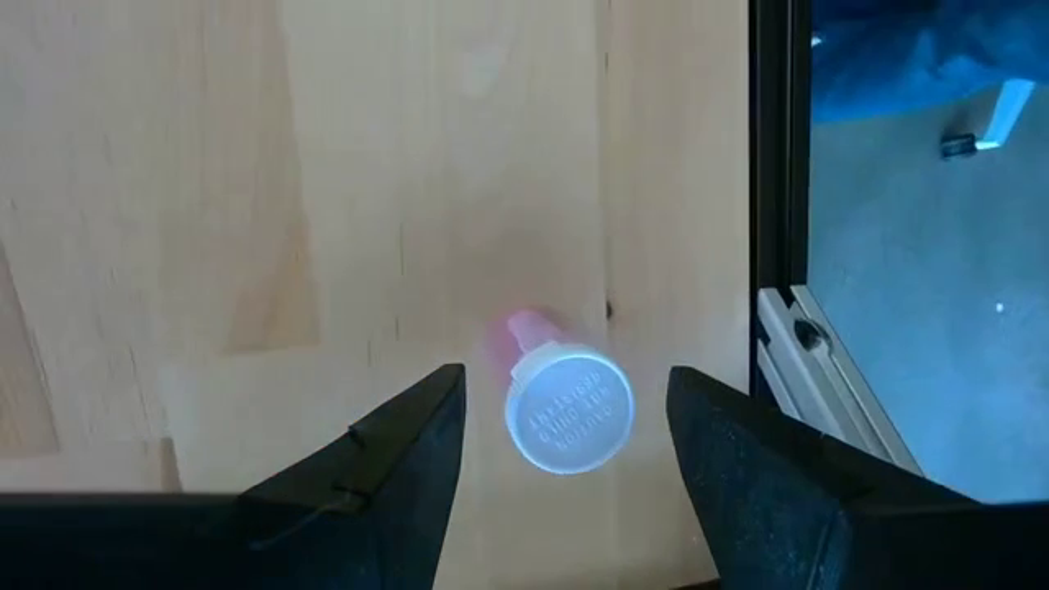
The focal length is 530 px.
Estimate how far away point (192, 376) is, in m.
0.155
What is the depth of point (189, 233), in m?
0.149
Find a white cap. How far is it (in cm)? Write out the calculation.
Position in the image: (569, 402)
Endpoints: (559, 472), (580, 346)
Apparent span = √((580 - 559)² + (472 - 346)²) = 128 px
True span ≈ 2.9 cm
Depth = focal length · true span / apparent span = 530 · 2.9 / 128 = 12.0 cm
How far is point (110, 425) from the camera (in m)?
0.152
